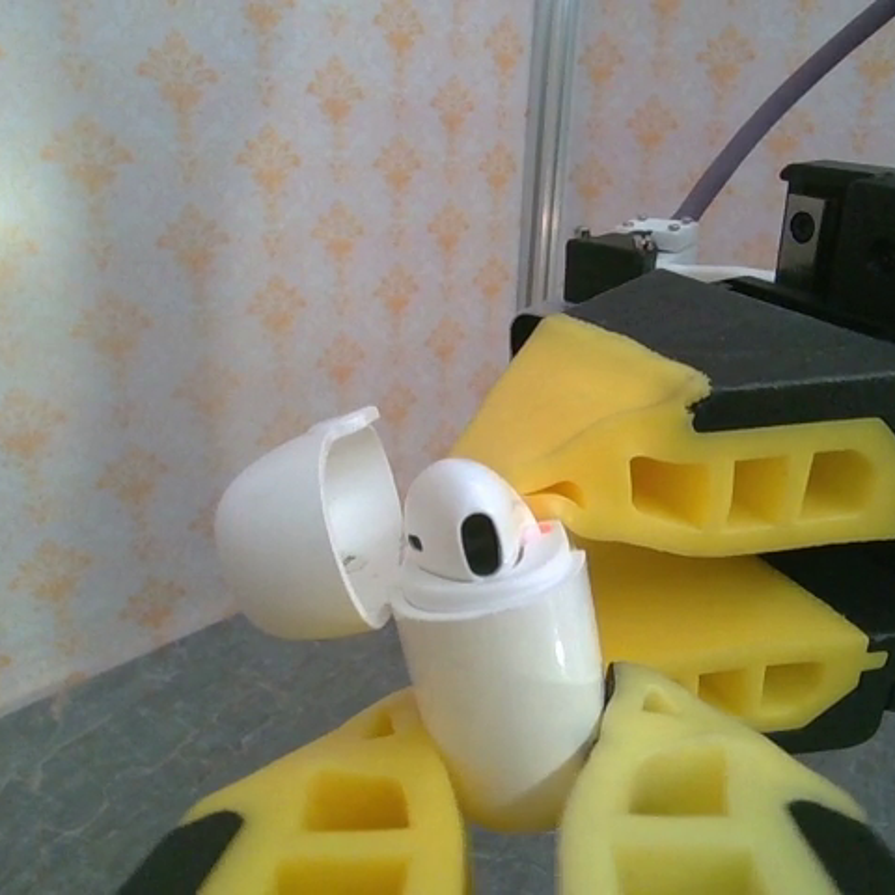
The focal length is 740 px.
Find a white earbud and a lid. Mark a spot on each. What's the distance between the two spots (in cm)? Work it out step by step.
White earbud: pixel (468, 523), depth ≈ 6.9 cm
Lid: pixel (306, 523), depth ≈ 6.8 cm
Offset in the image plane ≈ 1.5 cm
Depth offset = 6.9 - 6.8 = 0.1 cm
Straight-line distance = √(offset in the image plane² + depth offset²) = √(1.5² + 0.1²) = 1.5 cm
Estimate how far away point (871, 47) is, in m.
0.623
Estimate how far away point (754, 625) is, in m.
0.114
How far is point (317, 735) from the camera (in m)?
0.564
